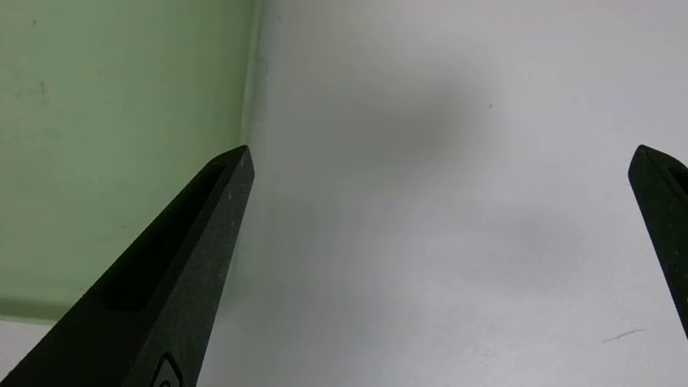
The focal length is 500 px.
[request] how far away is the tray at 60,96 from the camera in this shot
(Unit: centimeters) No need to be exact. Spell it out.
[reply] Twenty-six centimetres
[request] Checking: how far is point 608,203 from the tray at 60,96 (centimeters)? No need to be exact. Spell it out.
[reply] Twenty-nine centimetres
[request] how far away is point 564,67 from the camera in this shot
(Unit: centimeters) No need to be exact. Spell it out.
[reply] Twenty-five centimetres
[request] Which of point 73,44 and point 82,326 is the camera farther from?
[reply] Point 73,44
[request] is the camera less than 10 centimetres away from point 608,203
[reply] No
[request] If I'm looking through this camera, how far away is point 145,166 (centimeters)? No need to be exact. Spell it out.
[reply] Twenty-six centimetres
[request] How distant is point 82,326 from point 351,41 (centimeters)? No need to be exact. Spell it out.
[reply] Twenty-one centimetres
[request] Camera-to-point 351,41 range (centimeters)? No need to be exact. Spell it out.
[reply] Twenty-six centimetres
